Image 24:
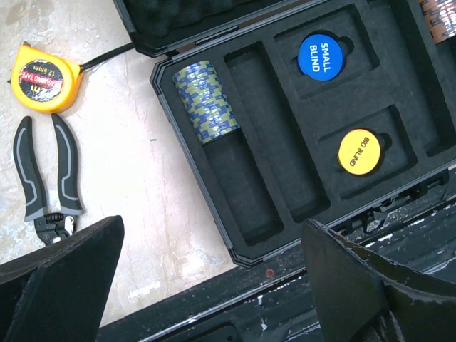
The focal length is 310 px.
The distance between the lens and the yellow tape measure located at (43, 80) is 0.29 meters.
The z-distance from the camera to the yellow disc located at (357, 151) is 0.32 meters.
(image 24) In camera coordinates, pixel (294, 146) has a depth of 0.31 meters.
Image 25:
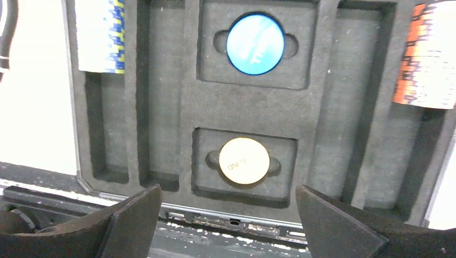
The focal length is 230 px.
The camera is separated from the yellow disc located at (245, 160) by 0.22 meters.
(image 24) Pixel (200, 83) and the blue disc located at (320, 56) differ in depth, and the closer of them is pixel (200, 83).
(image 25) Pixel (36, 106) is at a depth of 0.28 meters.
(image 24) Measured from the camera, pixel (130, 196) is 0.33 meters away.
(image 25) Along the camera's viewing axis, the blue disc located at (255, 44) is 0.20 meters out.
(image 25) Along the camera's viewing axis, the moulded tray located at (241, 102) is 0.19 meters out.
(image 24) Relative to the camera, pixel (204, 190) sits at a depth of 0.29 meters.
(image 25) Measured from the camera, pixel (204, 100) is 0.20 meters away.
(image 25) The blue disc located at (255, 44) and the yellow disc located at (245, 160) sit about 0.10 meters from each other.
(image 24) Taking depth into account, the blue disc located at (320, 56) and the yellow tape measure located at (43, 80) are 0.27 meters apart.
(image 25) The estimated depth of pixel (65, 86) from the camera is 0.27 meters.
